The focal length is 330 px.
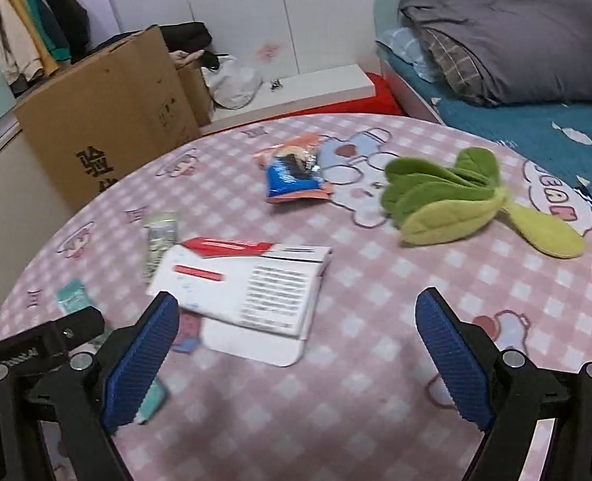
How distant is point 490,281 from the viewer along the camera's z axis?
0.170 meters

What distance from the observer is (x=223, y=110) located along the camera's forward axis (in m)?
1.210

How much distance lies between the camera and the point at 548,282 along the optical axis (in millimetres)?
155

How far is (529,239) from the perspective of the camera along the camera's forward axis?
0.578 ft

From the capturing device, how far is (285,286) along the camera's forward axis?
0.594 feet

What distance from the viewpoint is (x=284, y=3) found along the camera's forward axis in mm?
1106

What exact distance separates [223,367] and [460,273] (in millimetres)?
149

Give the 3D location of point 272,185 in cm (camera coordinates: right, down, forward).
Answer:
(-1.8, -4.2, 25.1)

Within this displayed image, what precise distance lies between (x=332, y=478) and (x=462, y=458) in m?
0.060

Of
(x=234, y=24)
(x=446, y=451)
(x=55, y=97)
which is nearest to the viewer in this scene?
(x=446, y=451)

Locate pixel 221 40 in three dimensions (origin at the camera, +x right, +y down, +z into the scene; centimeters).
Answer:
(-33.1, -86.0, 120.9)

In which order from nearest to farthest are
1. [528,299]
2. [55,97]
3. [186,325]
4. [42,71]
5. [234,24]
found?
[528,299]
[186,325]
[55,97]
[42,71]
[234,24]

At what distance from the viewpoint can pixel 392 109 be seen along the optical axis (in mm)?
1121

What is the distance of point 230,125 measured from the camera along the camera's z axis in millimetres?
1182

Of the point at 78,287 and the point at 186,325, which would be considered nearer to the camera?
the point at 186,325

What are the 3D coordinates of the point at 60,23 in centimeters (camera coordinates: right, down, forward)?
(-86.8, -75.4, 75.7)

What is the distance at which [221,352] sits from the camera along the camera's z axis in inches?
7.14

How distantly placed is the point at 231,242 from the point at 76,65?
34.47 inches

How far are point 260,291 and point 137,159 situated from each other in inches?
32.07

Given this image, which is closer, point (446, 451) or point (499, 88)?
point (446, 451)

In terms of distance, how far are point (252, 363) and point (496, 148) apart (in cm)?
26.3

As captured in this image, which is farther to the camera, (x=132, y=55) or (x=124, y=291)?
(x=132, y=55)

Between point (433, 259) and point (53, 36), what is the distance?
4.172 feet
